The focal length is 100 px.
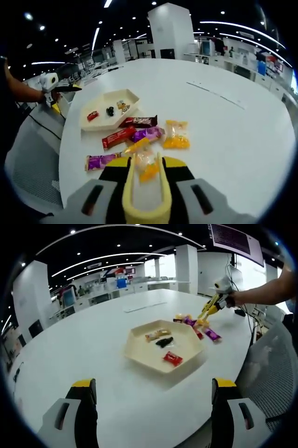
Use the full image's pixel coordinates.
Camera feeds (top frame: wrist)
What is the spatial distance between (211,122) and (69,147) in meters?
0.40

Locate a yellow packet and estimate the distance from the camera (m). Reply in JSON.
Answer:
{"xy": [176, 135], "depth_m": 0.188}

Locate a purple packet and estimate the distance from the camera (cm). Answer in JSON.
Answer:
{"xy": [100, 161], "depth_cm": 15.7}

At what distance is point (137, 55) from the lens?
17.770 ft

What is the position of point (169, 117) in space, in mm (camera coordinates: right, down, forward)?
(60, 7, 253)

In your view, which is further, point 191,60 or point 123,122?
point 191,60

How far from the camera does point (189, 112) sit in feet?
0.83

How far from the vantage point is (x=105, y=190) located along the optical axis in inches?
1.81

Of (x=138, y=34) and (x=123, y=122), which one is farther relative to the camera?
(x=138, y=34)

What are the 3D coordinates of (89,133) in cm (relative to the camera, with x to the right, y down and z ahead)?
(-16.8, 5.4, 25.1)

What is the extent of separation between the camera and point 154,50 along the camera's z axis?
3.06m

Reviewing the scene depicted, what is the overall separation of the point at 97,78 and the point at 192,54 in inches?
89.52

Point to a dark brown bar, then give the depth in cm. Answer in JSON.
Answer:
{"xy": [140, 122], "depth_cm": 23.7}

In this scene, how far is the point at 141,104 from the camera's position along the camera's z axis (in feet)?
1.06

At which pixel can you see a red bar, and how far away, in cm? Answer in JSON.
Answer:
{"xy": [119, 138], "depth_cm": 20.6}

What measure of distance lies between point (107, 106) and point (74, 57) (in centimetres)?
696.1

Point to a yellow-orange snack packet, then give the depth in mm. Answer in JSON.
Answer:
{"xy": [147, 168], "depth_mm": 146}

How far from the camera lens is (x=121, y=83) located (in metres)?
0.55

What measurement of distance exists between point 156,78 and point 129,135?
0.41m

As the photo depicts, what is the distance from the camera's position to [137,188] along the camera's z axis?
0.413 ft

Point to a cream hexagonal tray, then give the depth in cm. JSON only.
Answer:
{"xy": [103, 99], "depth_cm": 37.4}

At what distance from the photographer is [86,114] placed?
311 mm

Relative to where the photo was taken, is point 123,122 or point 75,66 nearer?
point 123,122
